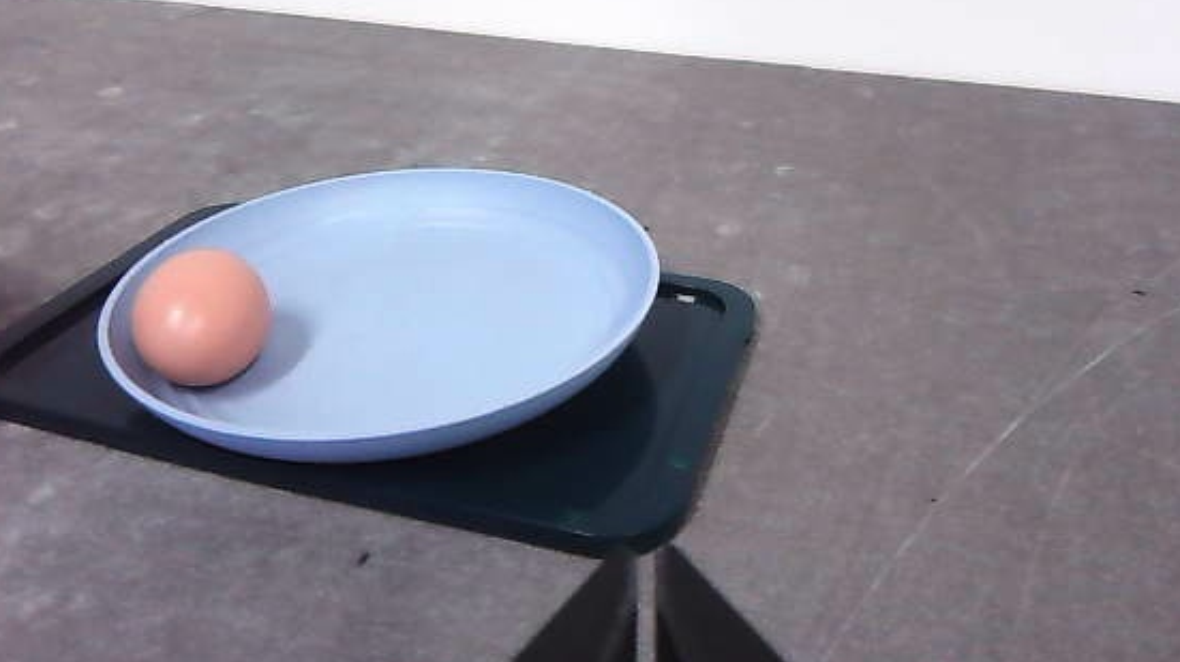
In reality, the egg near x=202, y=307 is 4.8 cm wide.
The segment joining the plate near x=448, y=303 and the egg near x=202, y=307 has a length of 9.7 cm.
